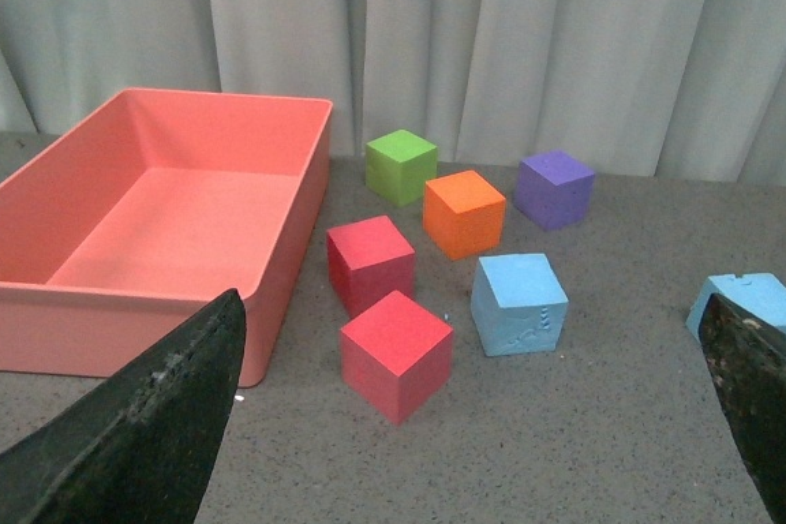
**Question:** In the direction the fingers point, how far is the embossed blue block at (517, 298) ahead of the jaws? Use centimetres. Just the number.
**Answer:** 25.6

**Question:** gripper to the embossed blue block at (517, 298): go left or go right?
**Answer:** right

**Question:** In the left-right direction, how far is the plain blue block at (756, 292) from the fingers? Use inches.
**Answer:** 10.4 right

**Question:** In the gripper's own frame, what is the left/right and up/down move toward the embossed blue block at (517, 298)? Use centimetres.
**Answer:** 6.8 right, 20.5 down

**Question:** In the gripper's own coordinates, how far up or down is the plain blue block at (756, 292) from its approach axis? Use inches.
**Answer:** 8.2 down

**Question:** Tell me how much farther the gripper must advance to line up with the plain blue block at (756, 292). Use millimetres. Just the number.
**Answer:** 266

